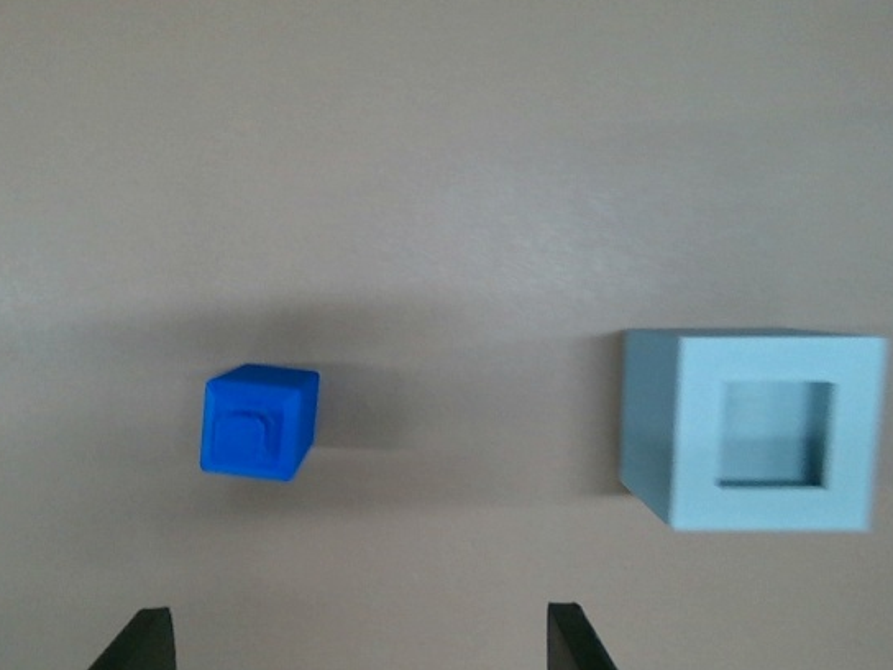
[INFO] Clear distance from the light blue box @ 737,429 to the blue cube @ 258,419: 17.0 cm
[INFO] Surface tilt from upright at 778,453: 88°
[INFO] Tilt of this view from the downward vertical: 4°
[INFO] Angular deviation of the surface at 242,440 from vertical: 88°
